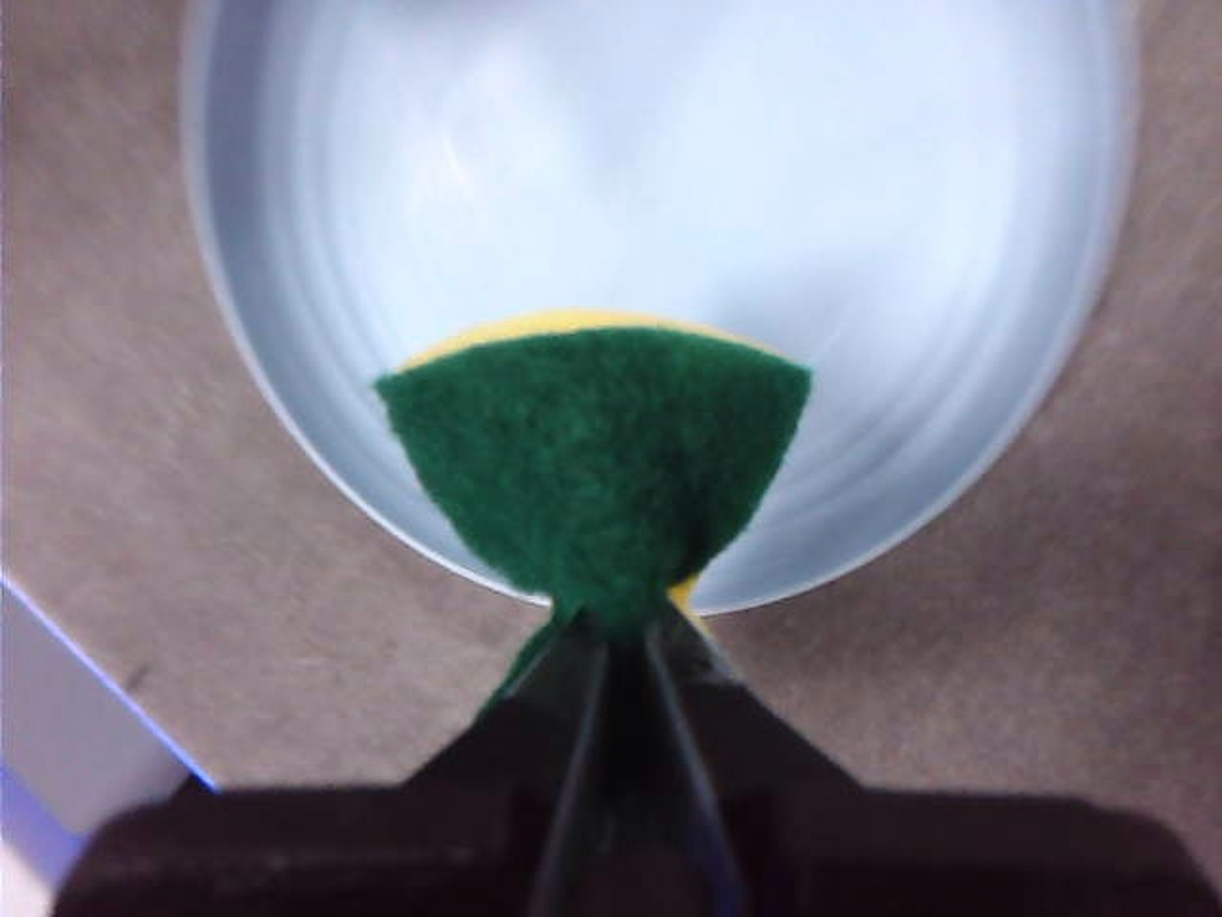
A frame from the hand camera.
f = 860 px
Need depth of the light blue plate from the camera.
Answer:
24 centimeters
